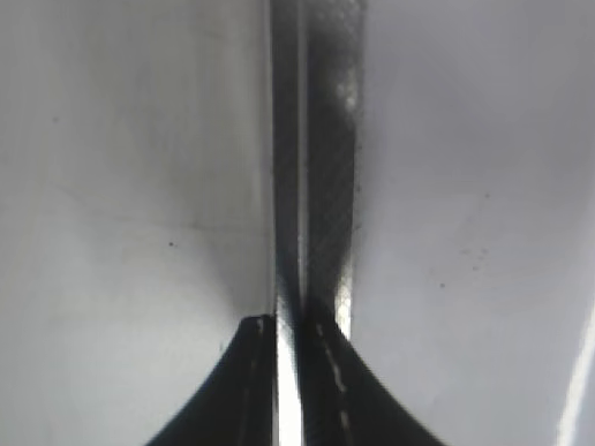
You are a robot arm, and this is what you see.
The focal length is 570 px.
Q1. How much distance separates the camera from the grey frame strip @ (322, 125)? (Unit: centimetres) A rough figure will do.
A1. 11 cm

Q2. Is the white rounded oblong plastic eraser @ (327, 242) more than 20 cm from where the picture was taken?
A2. The camera can't see the white rounded oblong plastic eraser from here.

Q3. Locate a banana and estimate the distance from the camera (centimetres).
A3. I don't see the banana anywhere in the frame.

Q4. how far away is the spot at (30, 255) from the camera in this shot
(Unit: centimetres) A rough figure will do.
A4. 11 cm

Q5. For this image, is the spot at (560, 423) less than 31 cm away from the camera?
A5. Yes

